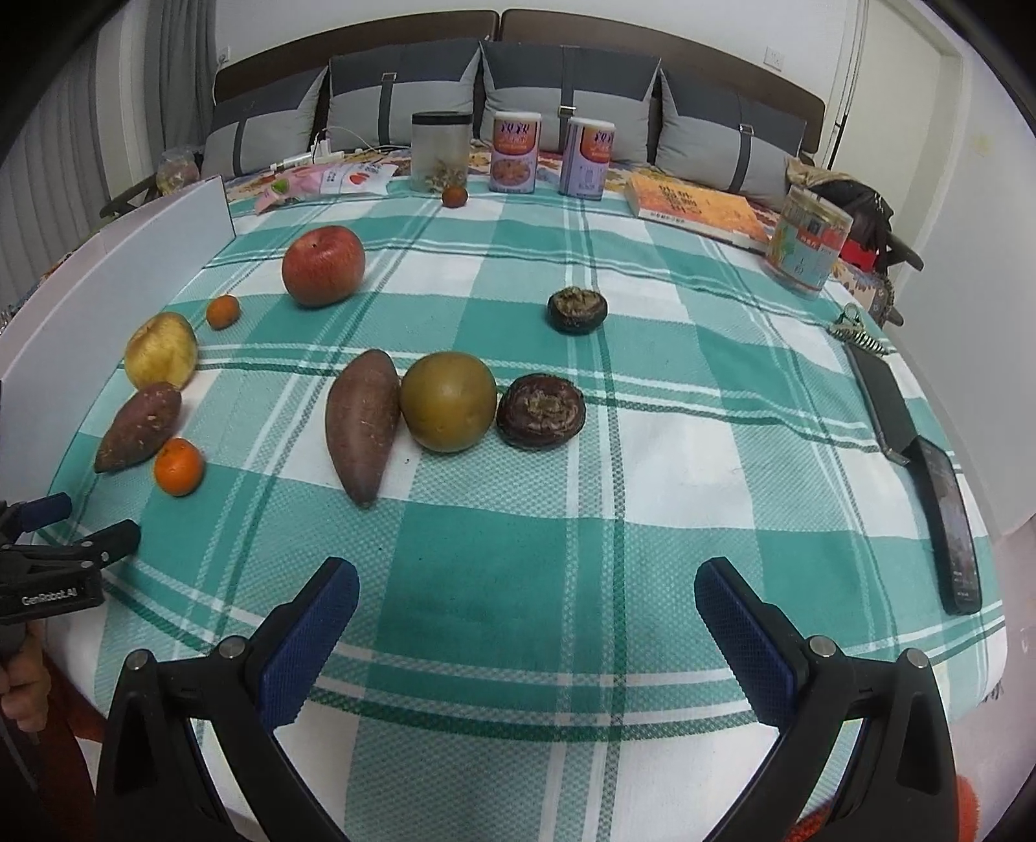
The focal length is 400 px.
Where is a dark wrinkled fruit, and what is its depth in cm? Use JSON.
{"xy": [541, 412], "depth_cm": 19.5}
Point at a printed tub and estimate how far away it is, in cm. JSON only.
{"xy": [805, 240], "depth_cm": 33.5}
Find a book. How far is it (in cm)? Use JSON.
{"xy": [695, 207], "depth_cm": 45.7}
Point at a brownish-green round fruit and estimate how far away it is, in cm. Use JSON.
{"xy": [449, 401], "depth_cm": 17.3}
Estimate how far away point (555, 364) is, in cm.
24.8
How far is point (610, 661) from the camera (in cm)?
14.2
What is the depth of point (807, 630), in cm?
14.8
